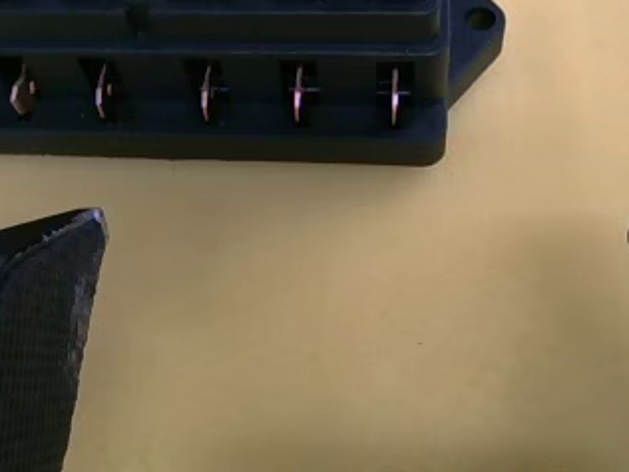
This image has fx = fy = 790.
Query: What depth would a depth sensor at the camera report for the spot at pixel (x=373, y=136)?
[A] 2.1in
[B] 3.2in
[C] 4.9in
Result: C
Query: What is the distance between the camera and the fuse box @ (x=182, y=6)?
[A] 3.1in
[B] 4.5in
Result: B
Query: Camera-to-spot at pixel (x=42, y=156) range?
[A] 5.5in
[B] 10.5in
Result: A
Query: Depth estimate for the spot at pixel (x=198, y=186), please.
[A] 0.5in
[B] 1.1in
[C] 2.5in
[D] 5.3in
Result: D
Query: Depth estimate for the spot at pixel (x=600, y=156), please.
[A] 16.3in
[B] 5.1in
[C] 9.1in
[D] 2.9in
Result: B
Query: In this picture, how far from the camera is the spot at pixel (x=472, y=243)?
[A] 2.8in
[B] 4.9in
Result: B
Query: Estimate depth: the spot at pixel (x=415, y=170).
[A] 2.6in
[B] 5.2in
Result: B
